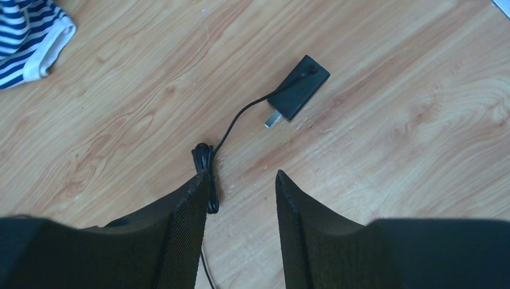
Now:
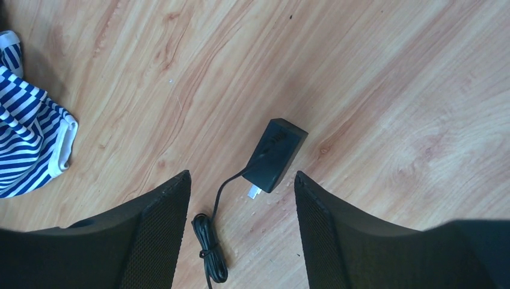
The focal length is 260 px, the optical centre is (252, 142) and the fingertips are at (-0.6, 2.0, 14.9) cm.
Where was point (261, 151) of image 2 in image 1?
[293, 79]
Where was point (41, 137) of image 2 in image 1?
[28, 30]
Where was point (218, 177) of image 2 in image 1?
[230, 111]
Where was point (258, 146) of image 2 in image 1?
[285, 80]
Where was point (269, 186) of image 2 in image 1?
[292, 114]
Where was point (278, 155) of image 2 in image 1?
[307, 85]
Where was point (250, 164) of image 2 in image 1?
[279, 89]
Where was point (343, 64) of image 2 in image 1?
[369, 32]
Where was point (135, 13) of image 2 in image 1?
out of view
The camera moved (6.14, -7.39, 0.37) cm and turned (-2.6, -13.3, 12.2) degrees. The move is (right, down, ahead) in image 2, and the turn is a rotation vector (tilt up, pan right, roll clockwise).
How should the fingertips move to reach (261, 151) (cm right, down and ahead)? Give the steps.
In image 1: (293, 79)
Lens distortion: small
Corrected for the turn = (293, 79) rotated by (2.6, 13.3, -12.2) degrees = (342, 48)
Shift in y = 48 - 151 = -103 px
Pixels from centre = 48 - 142 = -94 px
Depth = (focal length * move down - pixels from centre * move ahead) / shift = (260 * (-7.39) - (-94) * 0.37) / (-103) = (-1921.4 - (-34.78)) / (-103) = -1886.62 / (-103) = 18.3 cm
Right of the camera = (x - centre x) * depth / focal length = (261 - 252) * 18.3 / 260 = 0.6 cm
Down from the camera = (y - centre y) * depth / focal length = (151 - 142) * 18.3 / 260 = 0.6 cm
From the fingertips = (right, down, depth) - fingertips = (0.6, 0.6, 18.3) - (-0.6, 2.0, 14.9) = (1.2, -1.4, 3.4) cm
Would closing now pinch that exact spot? no
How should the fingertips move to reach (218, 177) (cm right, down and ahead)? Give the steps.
In image 1: (230, 111)
Lens distortion: small
Corrected for the turn = (230, 111) rotated by (2.6, 13.3, -12.2) degrees = (283, 98)
Shift in y = 98 - 177 = -79 px
Pixels from centre = 98 - 142 = -44 px
Depth = (focal length * move down - pixels from centre * move ahead) / shift = (260 * (-7.39) - (-44) * 0.37) / (-79) = (-1921.4 - (-16.28)) / (-79) = -1905.12 / (-79) = 24.1 cm
Right of the camera = (x - centre x) * depth / focal length = (218 - 252) * 24.1 / 260 = -3.2 cm
Down from the camera = (y - centre y) * depth / focal length = (177 - 142) * 24.1 / 260 = 3.2 cm
From the fingertips = (right, down, depth) - fingertips = (-3.2, 3.2, 24.1) - (-0.6, 2.0, 14.9) = (-2.6, 1.2, 9.2) cm
Would closing now pinch that exact spot? no
